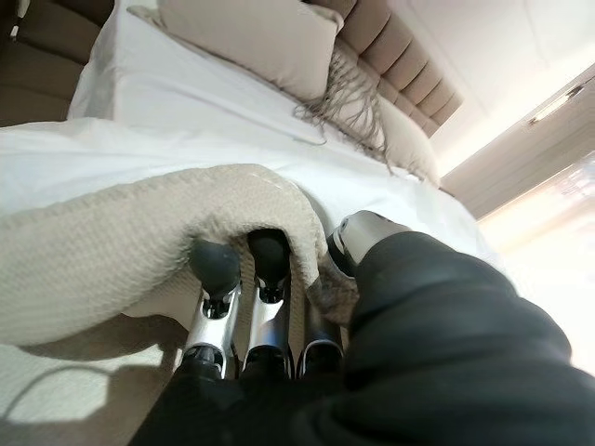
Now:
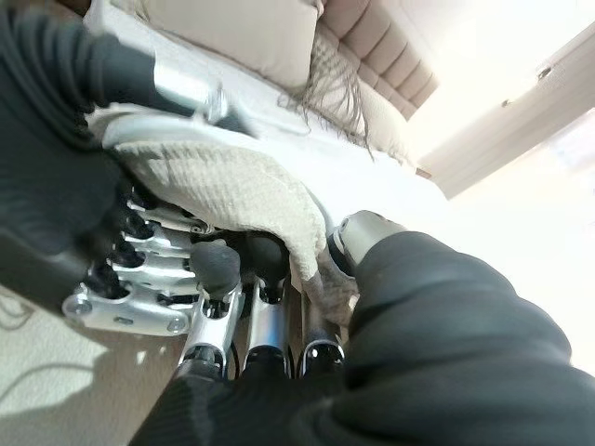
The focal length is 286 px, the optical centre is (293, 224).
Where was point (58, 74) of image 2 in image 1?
moved
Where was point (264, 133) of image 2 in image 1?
[275, 141]
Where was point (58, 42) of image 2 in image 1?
out of view
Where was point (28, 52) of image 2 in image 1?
out of view
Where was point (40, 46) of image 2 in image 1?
out of view
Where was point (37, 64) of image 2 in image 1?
moved
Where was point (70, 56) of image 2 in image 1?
out of view
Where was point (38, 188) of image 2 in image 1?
out of view
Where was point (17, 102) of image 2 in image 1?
out of view
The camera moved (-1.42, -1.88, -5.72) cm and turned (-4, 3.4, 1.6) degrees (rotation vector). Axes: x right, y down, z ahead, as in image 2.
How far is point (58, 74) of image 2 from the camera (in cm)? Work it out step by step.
Same point in image 1: it moved, so can't triangulate
Depth by eye ≈ 7.5 cm
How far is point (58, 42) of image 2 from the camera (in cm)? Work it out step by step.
Same point in image 1: out of view, so can't triangulate
Depth by eye ≈ 7.5 cm
